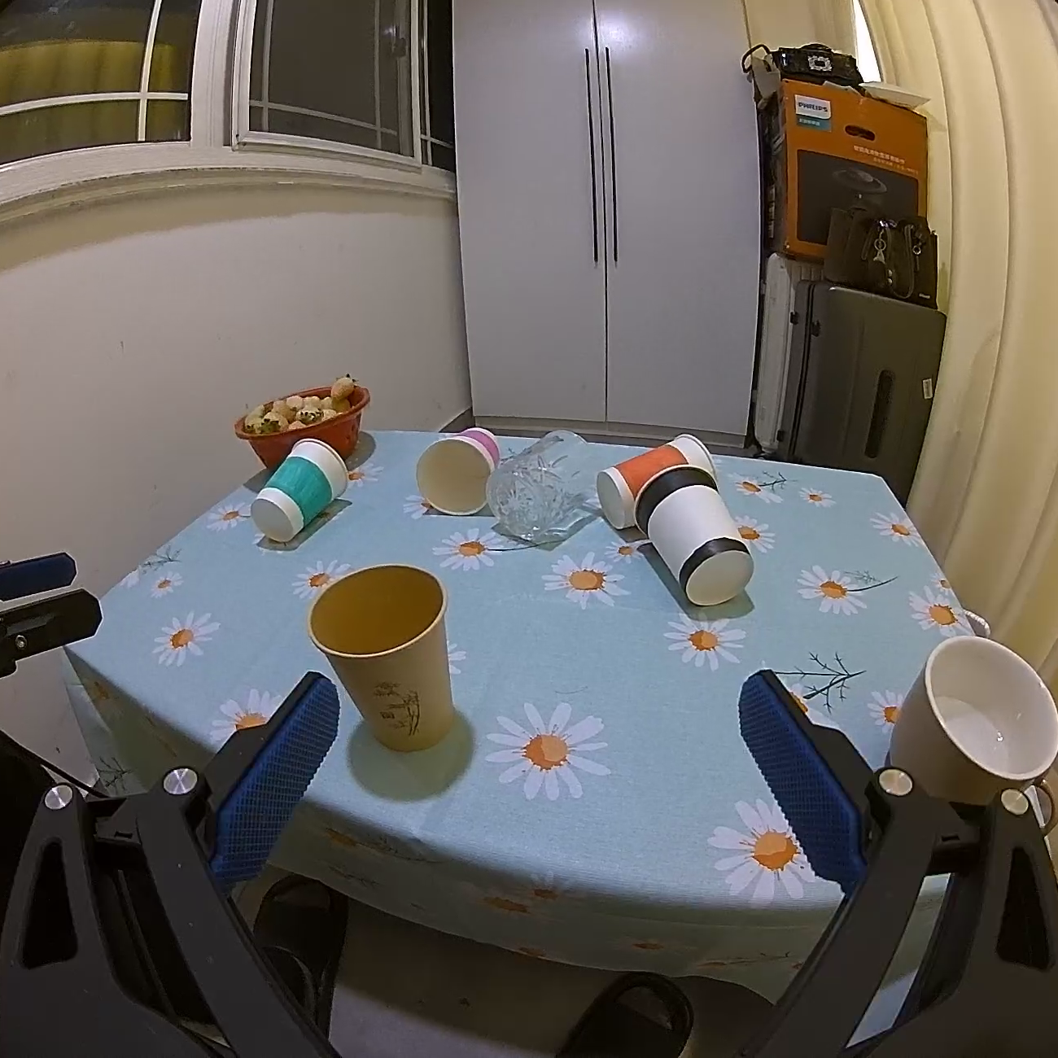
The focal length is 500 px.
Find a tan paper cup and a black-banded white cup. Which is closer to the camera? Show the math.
Tan paper cup: at (391, 654), depth ≈ 20.7 cm
Black-banded white cup: at (695, 530), depth ≈ 34.0 cm
Depths: 20.7 < 34.0
Closer: tan paper cup
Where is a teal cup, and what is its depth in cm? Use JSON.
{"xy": [298, 489], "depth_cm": 43.9}
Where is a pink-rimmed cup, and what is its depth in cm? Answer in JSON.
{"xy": [456, 479], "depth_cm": 46.5}
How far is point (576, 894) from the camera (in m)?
0.19
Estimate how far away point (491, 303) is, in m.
1.62
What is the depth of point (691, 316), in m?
1.47
